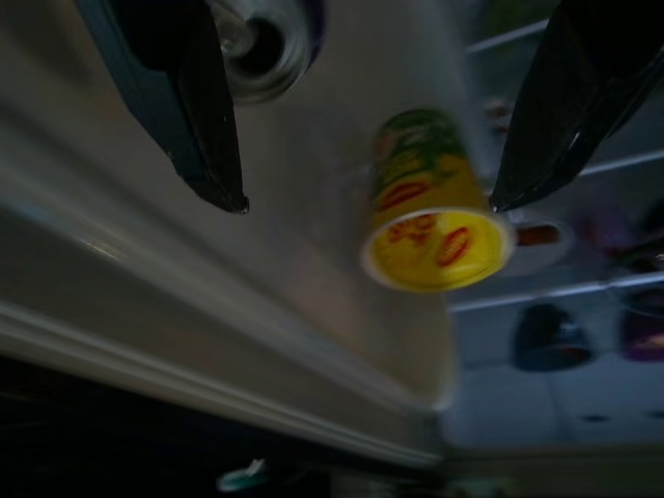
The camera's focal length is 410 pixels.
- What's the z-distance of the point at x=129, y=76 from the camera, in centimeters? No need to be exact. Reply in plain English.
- From the lens, the point at x=129, y=76 is about 7 centimeters away.
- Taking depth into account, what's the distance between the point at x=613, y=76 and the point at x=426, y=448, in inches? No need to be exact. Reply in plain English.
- The estimated distance from the point at x=426, y=448 to the point at x=613, y=76 is 10 inches.
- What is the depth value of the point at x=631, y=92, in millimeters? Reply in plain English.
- The camera sees the point at x=631, y=92 at a depth of 71 millimeters.
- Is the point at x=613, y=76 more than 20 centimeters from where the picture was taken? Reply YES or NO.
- NO.
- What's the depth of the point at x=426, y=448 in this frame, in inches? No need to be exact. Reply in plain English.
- The distance between the lens and the point at x=426, y=448 is 11 inches.
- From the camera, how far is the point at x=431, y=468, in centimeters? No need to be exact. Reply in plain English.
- The range from the camera to the point at x=431, y=468 is 30 centimeters.
